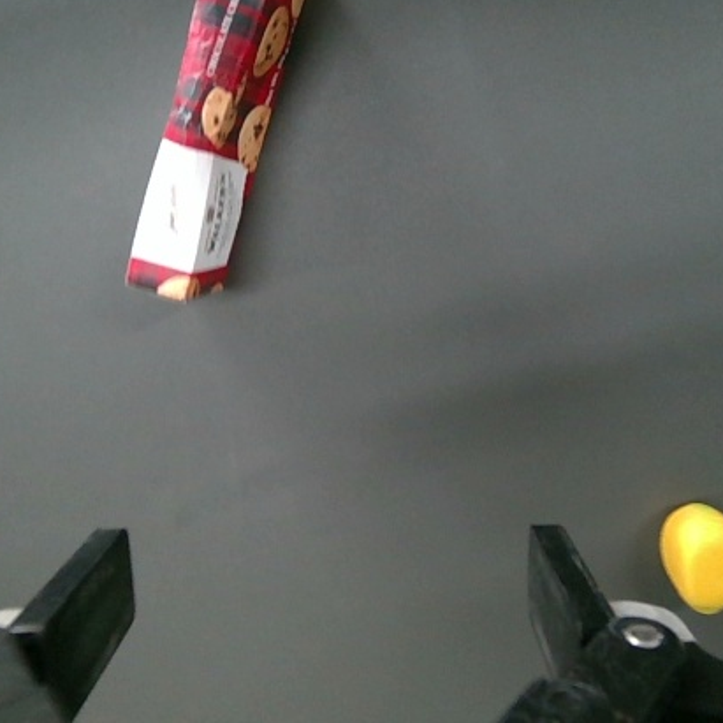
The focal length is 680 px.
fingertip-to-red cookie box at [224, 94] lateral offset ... 0.08m to the left
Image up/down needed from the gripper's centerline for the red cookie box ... up
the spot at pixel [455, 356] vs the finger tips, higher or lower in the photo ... higher
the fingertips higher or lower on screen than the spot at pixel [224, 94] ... lower
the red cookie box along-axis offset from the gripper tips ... 0.27m
